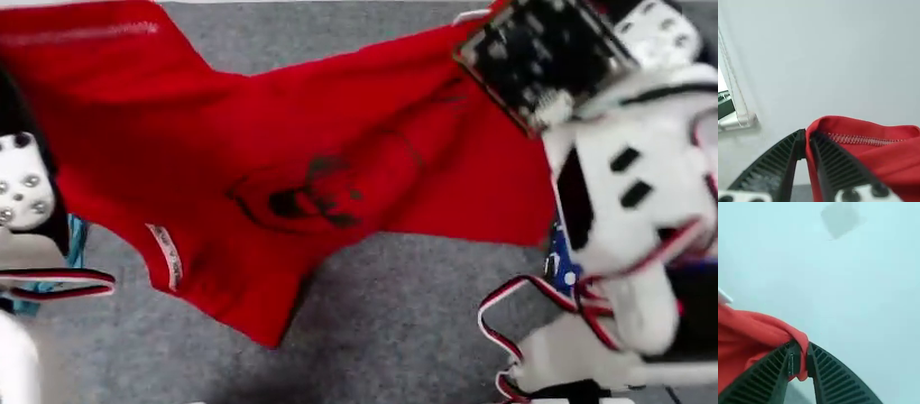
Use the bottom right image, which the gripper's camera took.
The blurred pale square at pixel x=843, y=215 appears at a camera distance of 42.3 cm.
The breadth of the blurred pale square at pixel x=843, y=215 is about 6.4 cm.
